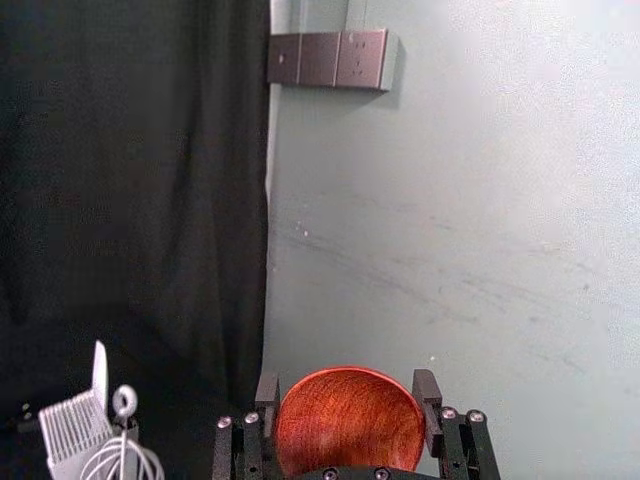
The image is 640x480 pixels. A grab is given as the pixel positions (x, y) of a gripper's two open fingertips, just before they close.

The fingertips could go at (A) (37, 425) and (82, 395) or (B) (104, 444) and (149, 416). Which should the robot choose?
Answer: B

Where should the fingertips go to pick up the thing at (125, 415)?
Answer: [[103, 444], [146, 413]]

